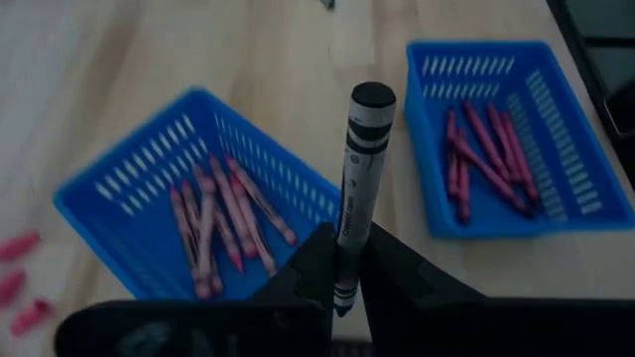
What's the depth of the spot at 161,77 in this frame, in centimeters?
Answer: I'd estimate 29.9 centimeters.
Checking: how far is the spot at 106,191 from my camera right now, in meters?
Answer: It's roughly 0.206 meters from the lens.
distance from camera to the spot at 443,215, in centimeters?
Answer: It's roughly 18.7 centimeters from the lens.
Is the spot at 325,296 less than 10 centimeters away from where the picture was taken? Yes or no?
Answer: yes
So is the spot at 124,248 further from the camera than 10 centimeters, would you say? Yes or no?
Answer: yes
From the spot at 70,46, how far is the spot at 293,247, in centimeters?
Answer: Just about 30.3 centimeters.
